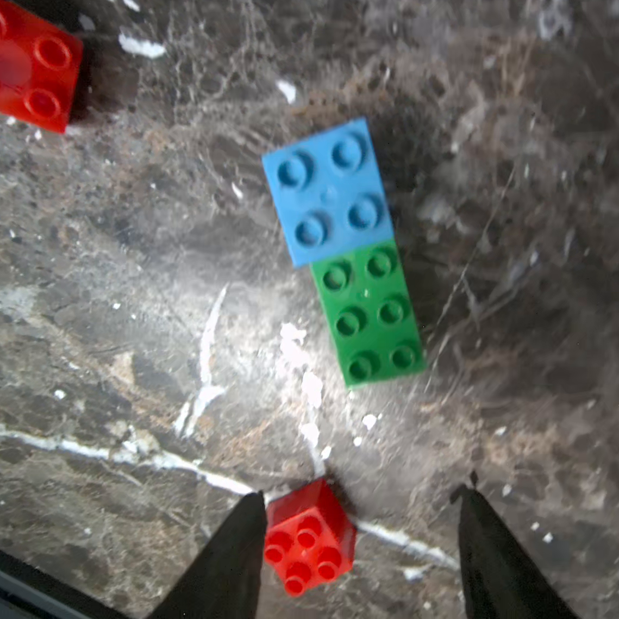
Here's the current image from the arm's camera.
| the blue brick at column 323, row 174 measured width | 32 mm |
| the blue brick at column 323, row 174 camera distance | 106 mm |
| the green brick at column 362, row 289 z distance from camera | 130 mm |
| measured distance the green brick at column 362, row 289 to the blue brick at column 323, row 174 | 41 mm |
